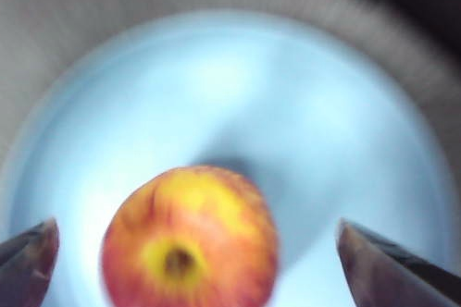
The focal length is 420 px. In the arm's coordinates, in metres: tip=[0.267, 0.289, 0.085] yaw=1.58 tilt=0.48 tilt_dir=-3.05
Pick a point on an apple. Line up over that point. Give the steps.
Apple: at (188, 252)
Going straight down, the gripper lands at: (199, 229)
Offset right in the image: about -0.004 m
Offset up in the image: about -0.008 m
Image right, in the arm's axes = (cos(yaw), sin(yaw)) = (cos(1.58), sin(1.58)) = (-0.009, 1.000)
Image up, in the arm's axes = (-sin(yaw), cos(yaw)) = (-1.000, -0.009)
Move = offset right * image right + offset up * image up = -0.004 * (-0.009, 1.000) + (-0.008) * (-1.000, -0.009) = (0.008, -0.004) m
New position = tip + move = (0.267, 0.289) + (0.008, -0.004) = (0.275, 0.285) m
Length of the move = sqrt(0.008^2 + (-0.004)^2) = 0.009 m
Already lined up (within 0.02 m)? 0.009 < 0.02, so yes
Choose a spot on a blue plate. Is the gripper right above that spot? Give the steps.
Blue plate: at (341, 141)
Going straight down, the gripper lands at: (199, 229)
Offset right in the image: about 0.065 m
Offset up in the image: about 0.037 m
Image right, in the arm's axes = (cos(yaw), sin(yaw)) = (cos(1.58), sin(1.58)) = (-0.009, 1.000)
Image up, in the arm's axes = (-sin(yaw), cos(yaw)) = (-1.000, -0.009)
Move = offset right * image right + offset up * image up = 0.065 * (-0.009, 1.000) + 0.037 * (-1.000, -0.009) = (-0.038, 0.065) m
New position = tip + move = (0.267, 0.289) + (-0.038, 0.065) = (0.229, 0.354) m
Length of the move = sqrt((-0.038)^2 + 0.065^2) = 0.075 m
Lined up (within 0.02 m)? 0.075 >= 0.02, so no
